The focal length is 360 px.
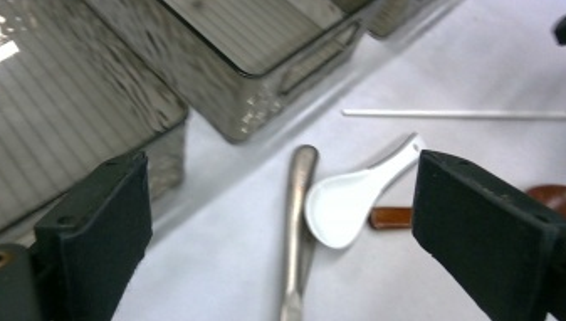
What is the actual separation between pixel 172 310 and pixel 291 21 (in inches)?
10.16

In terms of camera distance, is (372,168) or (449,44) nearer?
(372,168)

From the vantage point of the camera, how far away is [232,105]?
0.223 m

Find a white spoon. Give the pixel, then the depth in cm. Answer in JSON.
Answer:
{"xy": [351, 200], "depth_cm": 25.0}

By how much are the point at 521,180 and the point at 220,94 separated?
251 mm

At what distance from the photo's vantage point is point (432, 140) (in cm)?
30.6

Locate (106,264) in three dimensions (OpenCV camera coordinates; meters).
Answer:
(-0.036, 0.021, 0.072)

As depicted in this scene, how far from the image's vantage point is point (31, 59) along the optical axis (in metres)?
0.251

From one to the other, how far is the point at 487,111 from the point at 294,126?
7.09 inches

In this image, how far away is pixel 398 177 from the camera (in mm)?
281

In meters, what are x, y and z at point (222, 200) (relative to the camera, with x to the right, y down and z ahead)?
(-0.040, 0.027, 0.241)

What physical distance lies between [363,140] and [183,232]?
153mm

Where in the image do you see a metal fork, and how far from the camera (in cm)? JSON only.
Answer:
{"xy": [299, 204], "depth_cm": 24.4}

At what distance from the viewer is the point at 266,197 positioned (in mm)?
249

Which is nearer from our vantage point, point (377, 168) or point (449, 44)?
point (377, 168)

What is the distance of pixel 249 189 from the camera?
0.249m

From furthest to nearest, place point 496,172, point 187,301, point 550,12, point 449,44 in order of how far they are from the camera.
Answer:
point 550,12, point 449,44, point 496,172, point 187,301

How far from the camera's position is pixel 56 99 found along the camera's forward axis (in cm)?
24.2

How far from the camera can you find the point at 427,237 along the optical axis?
3.87 inches
